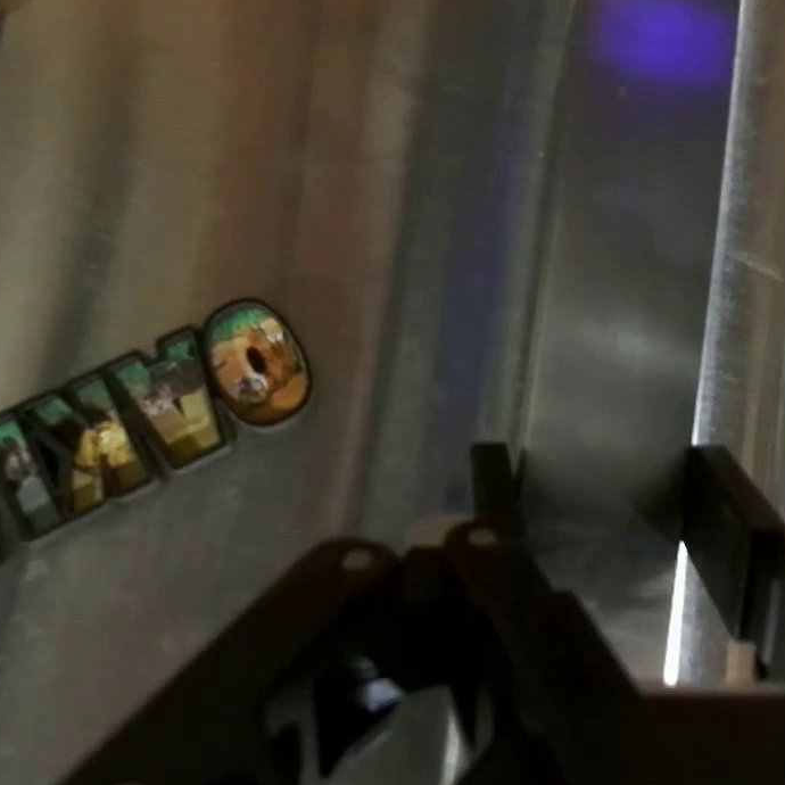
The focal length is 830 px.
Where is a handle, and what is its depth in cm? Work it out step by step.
Position in the image: (633, 250)
Opposite edges: (531, 319), (704, 338)
Apparent size = √((704 − 531)² + (338 − 319)²) = 174 px
Physical size ≈ 3.7 cm
Distance from the camera = focal length × physical size ÷ apparent size = 830 × 3.7 ÷ 174 = 17.6 cm
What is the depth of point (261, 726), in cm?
8.8
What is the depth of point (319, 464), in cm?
21.1
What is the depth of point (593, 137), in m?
0.185
